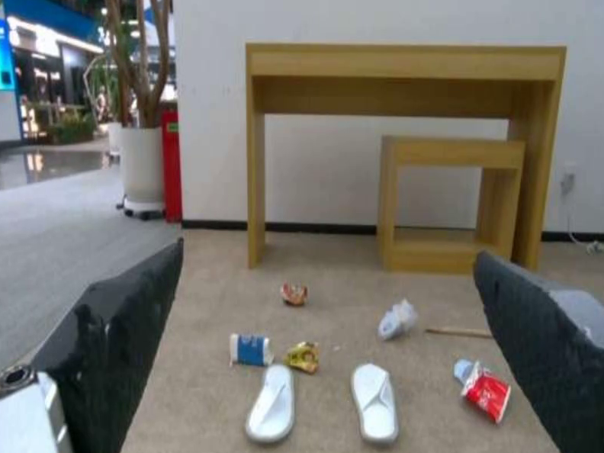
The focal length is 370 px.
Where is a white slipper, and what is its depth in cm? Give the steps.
Location: (374, 396)
Endpoints: (357, 407), (394, 400)
Size in the image = √((394 − 357)² + (407 − 400)²) = 38 px
Actual size ≈ 9.4 cm
Distance from the camera = focal length × actual size / size in the image = 370 × 9.4 / 38 = 91.5 cm
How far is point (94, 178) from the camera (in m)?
4.139
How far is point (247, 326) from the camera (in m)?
1.234
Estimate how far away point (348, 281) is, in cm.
159.6
